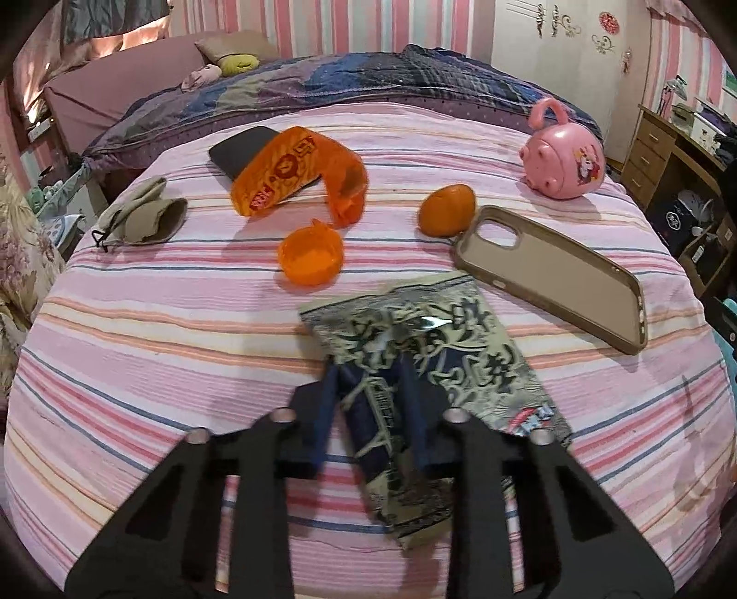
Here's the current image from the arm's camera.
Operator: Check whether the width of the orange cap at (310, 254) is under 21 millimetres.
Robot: No
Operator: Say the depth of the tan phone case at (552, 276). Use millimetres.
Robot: Looks like 159 millimetres.
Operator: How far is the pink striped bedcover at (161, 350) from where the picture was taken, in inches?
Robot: Its depth is about 5.1 inches.
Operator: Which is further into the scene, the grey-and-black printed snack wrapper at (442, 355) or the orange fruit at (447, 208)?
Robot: The orange fruit is more distant.
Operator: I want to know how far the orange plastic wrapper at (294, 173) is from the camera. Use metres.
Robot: Somewhere near 0.189 metres.
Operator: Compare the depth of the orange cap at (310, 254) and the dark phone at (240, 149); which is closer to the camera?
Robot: That's the orange cap.
